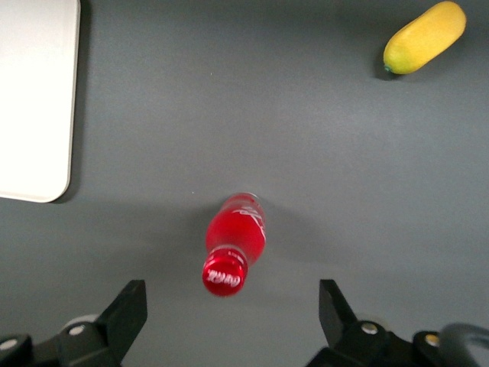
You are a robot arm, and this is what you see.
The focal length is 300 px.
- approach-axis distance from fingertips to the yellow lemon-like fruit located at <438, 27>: 159 millimetres
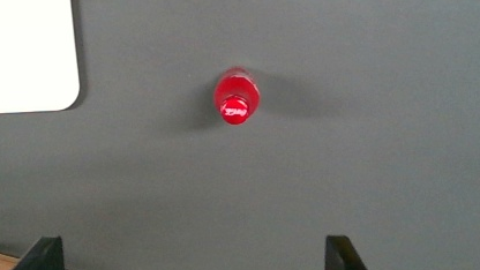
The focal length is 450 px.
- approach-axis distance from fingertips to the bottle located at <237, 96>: 285 millimetres
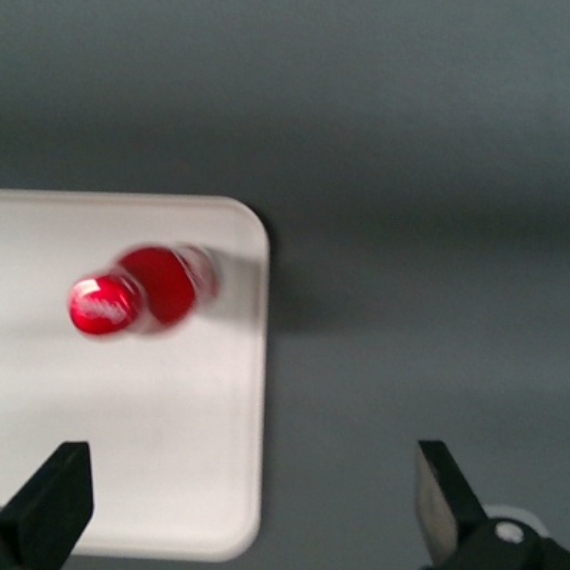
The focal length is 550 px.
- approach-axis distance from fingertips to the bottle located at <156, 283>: 115 millimetres
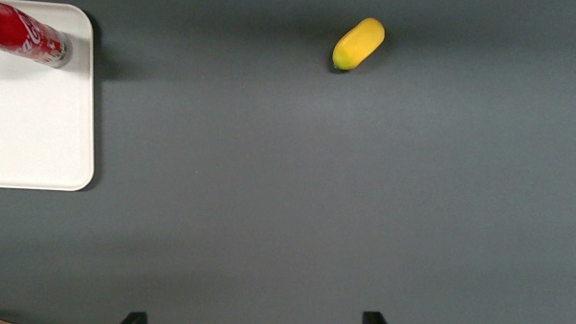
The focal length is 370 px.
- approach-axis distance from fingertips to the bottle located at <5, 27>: 272 millimetres
